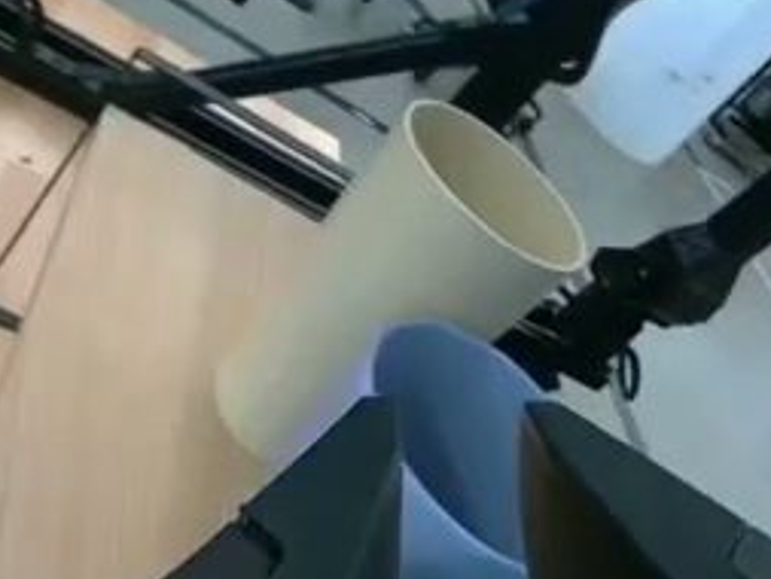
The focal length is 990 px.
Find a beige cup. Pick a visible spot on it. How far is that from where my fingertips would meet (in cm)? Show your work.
Where the fingertips would meet: pixel (465, 442), depth: about 11.0 cm
Beige cup: pixel (449, 245), depth: about 31.8 cm
Forward = object depth - fingertip depth = 31.8 - 11.0 = 20.8 cm
Right of the fingertips: about 1.4 cm
Down from the fingertips: about -2.7 cm
Total distance = sqrt(forward^2 + right^2 + down^2) = sqrt(20.8^2 + 1.4^2 + (-2.7)^2) = 21.0 cm
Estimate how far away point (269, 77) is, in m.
0.742
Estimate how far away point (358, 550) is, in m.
0.069
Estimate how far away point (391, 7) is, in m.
3.749
